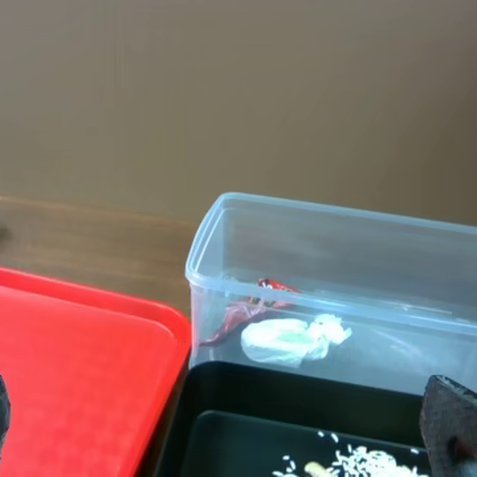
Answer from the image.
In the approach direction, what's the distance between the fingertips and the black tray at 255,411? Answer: 16.3 cm.
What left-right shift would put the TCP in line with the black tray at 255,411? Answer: Right by 2.9 cm.
